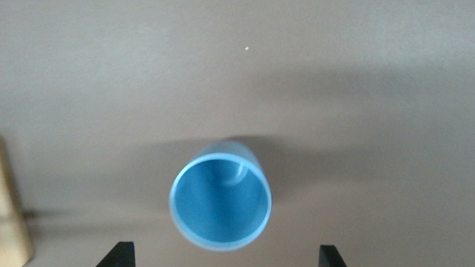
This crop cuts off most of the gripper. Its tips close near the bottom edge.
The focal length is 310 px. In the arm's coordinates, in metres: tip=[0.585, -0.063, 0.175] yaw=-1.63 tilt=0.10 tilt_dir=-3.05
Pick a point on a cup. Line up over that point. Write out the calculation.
Cup: pixel (220, 196)
Going straight down, the gripper lands at: (234, 169)
Error right in the picture ≈ -0.015 m
Error up in the picture ≈ -0.023 m
Picture right, in the arm's axes = (cos(yaw), sin(yaw)) = (cos(-1.63), sin(-1.63)) = (-0.059, -0.998)
Picture up, in the arm's axes = (-sin(yaw), cos(yaw)) = (0.998, -0.059)
Move = error right * picture right + error up * picture up = -0.015 * (-0.059, -0.998) + (-0.023) * (0.998, -0.059) = (-0.022, 0.016) m
Goal = tip + move = (0.585, -0.063) + (-0.022, 0.016) = (0.563, -0.047) m
Distance to move = sqrt((-0.022)^2 + 0.016^2) = 0.027 m
Lined up already (within 0.02 m)? 0.027 >= 0.02, so no
